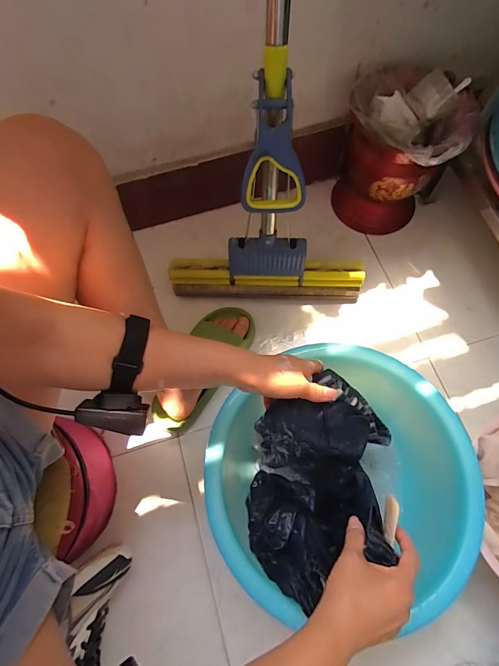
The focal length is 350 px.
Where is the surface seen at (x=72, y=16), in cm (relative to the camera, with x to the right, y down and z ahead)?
(-23.6, -42.3, 47.1)

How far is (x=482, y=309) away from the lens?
2.384 ft

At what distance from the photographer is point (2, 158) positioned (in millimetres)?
413

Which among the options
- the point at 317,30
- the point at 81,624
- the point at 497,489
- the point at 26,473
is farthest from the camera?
the point at 317,30

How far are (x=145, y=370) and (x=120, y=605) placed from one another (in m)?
0.441

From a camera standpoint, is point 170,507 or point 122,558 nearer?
point 122,558

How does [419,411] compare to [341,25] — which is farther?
[341,25]

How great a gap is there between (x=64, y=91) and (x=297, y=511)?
2.504 ft

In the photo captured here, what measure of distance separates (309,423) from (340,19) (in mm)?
668

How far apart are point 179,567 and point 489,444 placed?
519mm

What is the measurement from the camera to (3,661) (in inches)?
12.41

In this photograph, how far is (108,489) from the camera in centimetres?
58.2

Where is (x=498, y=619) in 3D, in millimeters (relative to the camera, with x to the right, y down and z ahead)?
(383, 440, 542)

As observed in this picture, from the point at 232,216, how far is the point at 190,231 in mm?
105

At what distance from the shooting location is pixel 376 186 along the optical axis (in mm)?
680

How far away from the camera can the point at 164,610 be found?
0.555 meters

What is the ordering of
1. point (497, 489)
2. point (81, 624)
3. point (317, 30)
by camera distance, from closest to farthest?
1. point (81, 624)
2. point (497, 489)
3. point (317, 30)

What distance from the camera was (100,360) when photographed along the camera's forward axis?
334 mm

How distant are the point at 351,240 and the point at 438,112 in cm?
27.1

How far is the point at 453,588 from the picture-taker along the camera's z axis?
44.5cm

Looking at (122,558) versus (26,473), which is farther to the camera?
(122,558)

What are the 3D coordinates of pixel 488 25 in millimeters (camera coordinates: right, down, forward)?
(435, -561, 644)

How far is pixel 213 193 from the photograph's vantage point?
0.816 meters
